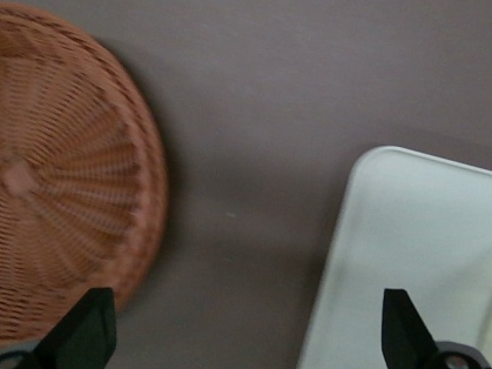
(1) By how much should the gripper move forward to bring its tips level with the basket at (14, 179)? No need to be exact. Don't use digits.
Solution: Two hundred forty-eight millimetres.
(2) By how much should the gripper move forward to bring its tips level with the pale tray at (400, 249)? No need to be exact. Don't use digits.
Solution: Two hundred thirty-seven millimetres.
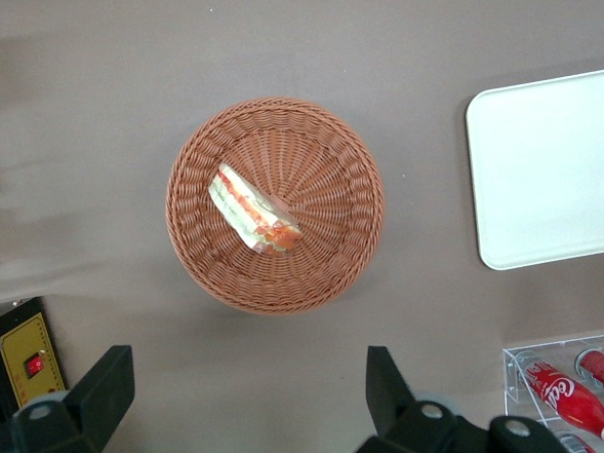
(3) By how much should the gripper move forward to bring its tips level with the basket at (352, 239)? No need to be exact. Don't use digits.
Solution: Four hundred one millimetres.
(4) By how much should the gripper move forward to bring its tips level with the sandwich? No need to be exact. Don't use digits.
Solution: Three hundred twenty-five millimetres.
